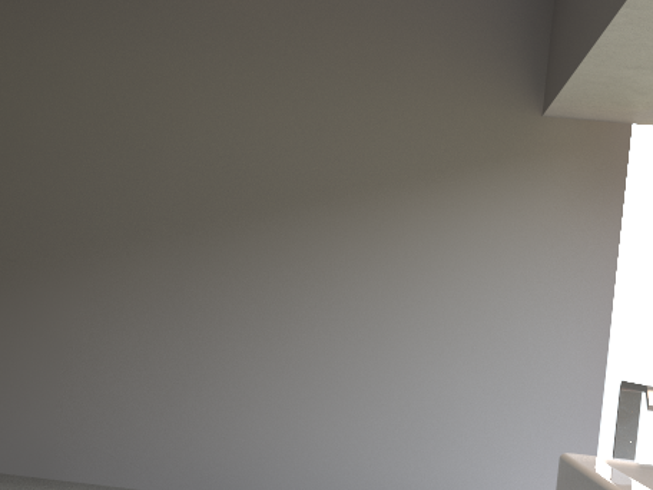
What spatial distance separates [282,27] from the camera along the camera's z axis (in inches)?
286

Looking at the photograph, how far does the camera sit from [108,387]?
7175mm

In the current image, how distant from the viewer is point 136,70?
729cm

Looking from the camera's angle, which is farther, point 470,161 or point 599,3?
point 470,161

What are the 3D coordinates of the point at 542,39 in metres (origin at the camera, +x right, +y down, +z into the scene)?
(1.18, -1.13, 7.20)

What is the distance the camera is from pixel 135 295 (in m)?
7.20

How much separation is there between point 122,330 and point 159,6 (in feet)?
6.09

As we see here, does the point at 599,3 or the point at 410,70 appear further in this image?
the point at 410,70

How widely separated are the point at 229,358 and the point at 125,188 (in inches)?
45.1

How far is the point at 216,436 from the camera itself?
713cm

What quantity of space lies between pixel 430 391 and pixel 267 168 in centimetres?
156

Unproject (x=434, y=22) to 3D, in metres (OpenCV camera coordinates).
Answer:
(0.60, -1.23, 7.23)

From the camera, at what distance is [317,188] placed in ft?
23.6

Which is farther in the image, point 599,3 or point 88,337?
point 88,337

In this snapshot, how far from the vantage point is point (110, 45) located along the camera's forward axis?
7.31m

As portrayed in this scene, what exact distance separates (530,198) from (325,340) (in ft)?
4.52

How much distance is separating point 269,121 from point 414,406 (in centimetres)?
180

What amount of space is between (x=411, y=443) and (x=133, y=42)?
2.77 metres

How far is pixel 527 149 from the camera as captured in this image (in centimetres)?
716

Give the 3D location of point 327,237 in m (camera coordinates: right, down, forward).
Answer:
(0.00, -0.04, 7.18)

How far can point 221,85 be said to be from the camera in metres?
7.27
